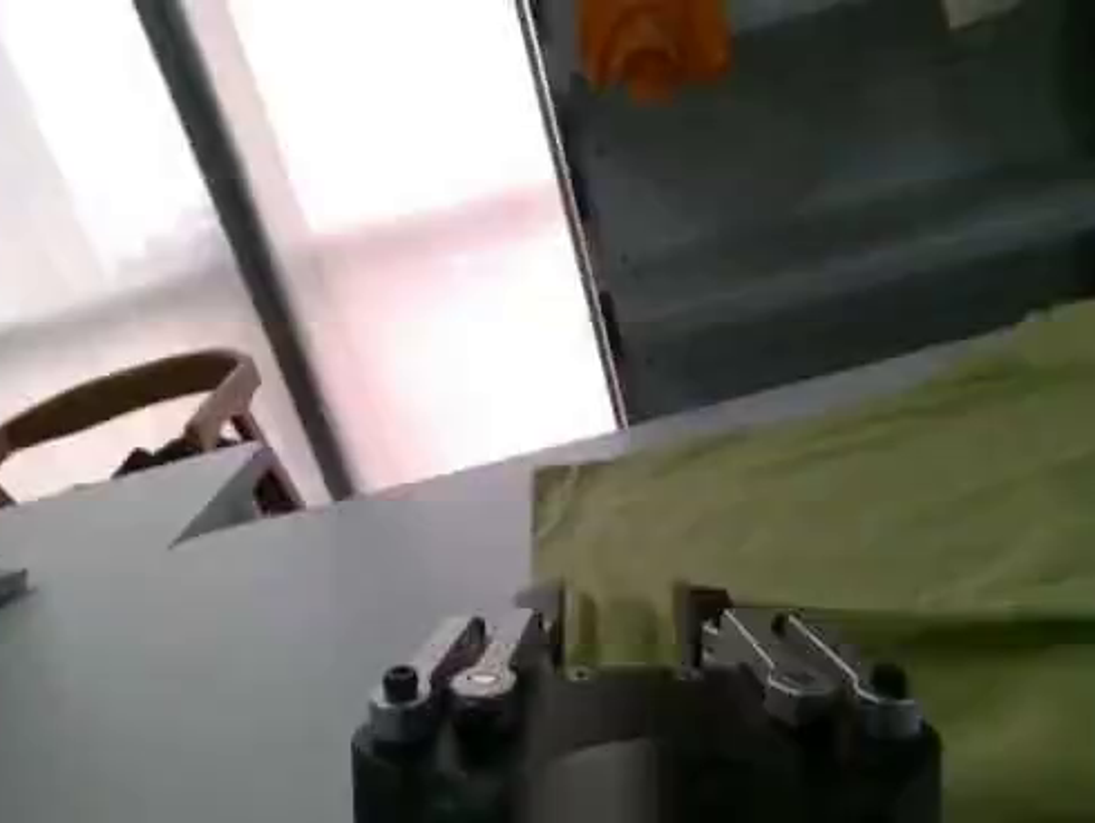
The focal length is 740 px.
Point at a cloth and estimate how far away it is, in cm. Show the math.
Location: (651, 41)
Edges: (582, 50), (729, 50)
Span in the image = 729 - 582 = 147 px
Physical span ≈ 18.3 cm
Distance = focal length · physical span / span in the image = 740 · 18.3 / 147 = 92.1 cm
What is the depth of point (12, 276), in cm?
162.6
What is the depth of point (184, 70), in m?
1.46
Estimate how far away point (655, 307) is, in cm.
107.4
